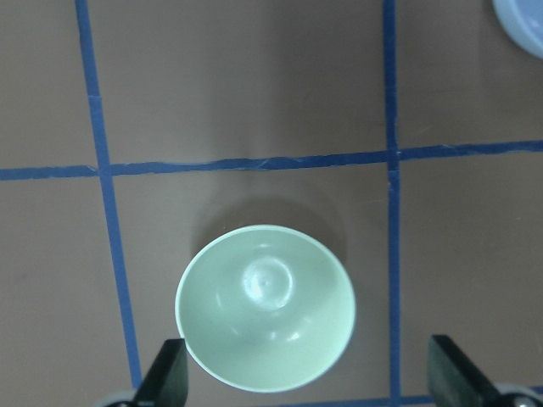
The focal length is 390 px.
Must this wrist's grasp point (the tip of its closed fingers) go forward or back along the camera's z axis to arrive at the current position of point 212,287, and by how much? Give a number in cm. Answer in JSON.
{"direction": "forward", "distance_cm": 16.4}

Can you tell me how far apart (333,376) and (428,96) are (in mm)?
264

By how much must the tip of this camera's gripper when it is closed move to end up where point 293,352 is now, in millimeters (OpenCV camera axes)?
(4, 66, 170)

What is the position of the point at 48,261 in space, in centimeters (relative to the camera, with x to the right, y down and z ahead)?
(-19.3, 4.9, 33.7)

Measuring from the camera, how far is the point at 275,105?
318mm

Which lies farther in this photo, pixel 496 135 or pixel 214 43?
pixel 496 135

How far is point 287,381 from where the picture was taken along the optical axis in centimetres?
31.3

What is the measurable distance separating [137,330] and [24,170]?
6.52 inches

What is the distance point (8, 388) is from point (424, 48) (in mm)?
472

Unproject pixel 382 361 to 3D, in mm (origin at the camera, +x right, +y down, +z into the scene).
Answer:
(101, 146, 368)

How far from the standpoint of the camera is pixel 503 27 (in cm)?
31.0

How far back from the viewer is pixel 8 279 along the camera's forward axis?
0.340 m

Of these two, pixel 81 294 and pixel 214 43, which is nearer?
pixel 214 43

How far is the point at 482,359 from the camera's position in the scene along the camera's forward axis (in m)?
0.370

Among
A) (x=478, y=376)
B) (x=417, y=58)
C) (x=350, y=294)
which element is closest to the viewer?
(x=478, y=376)

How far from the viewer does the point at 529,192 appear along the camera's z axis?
0.339 m

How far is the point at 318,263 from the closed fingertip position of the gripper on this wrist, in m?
0.156

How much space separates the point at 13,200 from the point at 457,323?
1.323 ft

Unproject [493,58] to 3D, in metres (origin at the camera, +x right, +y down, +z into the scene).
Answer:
(0.177, -0.118, 0.315)

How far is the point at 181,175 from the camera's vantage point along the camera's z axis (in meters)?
0.326

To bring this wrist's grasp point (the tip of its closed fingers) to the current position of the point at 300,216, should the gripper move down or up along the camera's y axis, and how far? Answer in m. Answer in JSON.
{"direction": "up", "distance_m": 0.048}

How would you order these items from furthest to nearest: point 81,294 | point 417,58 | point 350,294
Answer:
point 81,294 → point 417,58 → point 350,294

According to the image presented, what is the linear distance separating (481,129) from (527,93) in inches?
1.80

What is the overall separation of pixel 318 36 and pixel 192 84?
0.107m

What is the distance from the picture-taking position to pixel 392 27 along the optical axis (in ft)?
1.014

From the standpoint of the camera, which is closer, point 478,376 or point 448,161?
point 478,376

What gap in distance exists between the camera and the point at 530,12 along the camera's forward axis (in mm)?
298
